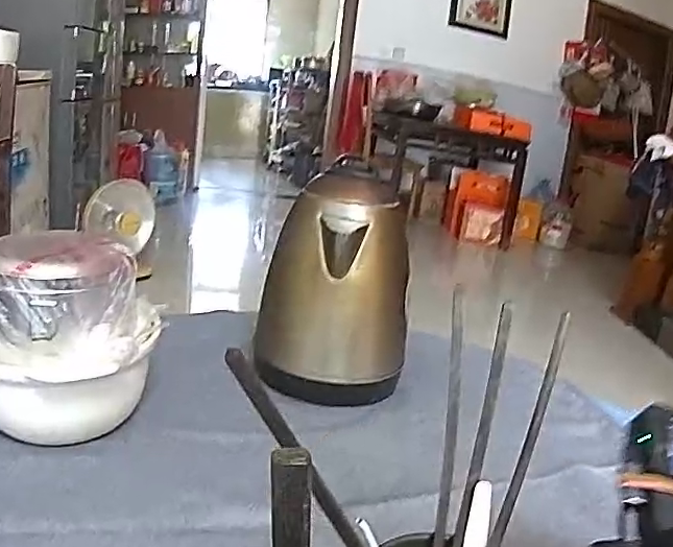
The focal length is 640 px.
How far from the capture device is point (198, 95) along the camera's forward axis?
4.448m

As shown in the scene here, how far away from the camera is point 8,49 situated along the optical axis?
2.035 metres

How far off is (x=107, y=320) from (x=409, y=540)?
29.5 centimetres

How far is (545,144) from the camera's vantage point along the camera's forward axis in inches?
191.08

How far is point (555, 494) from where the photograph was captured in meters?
0.520

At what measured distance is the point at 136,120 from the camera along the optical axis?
14.484 feet

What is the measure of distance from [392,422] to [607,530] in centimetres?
22.9

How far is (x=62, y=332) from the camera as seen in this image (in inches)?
17.65

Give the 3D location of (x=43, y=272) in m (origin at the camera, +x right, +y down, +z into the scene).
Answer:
(-0.217, -0.007, 0.444)

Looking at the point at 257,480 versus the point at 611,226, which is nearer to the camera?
the point at 257,480

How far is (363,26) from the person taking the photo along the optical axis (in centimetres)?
447.2

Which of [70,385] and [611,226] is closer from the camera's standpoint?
[70,385]

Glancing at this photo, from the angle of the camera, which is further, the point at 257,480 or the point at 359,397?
the point at 359,397

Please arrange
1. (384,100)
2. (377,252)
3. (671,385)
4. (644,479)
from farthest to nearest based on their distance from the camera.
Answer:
(384,100)
(671,385)
(377,252)
(644,479)

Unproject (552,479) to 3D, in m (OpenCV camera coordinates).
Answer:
(0.201, 0.179, 0.539)

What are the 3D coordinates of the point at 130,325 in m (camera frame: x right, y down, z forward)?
(-0.164, 0.038, 0.495)

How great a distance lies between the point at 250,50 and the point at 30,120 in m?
2.787

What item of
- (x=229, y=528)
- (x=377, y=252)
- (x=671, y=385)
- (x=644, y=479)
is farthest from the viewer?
(x=671, y=385)

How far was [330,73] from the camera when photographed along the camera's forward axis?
4689mm

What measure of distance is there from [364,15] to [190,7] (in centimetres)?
123.4

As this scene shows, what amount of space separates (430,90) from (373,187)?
13.858 feet

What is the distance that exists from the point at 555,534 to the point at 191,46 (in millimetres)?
4484

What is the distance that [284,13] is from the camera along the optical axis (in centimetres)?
461.1
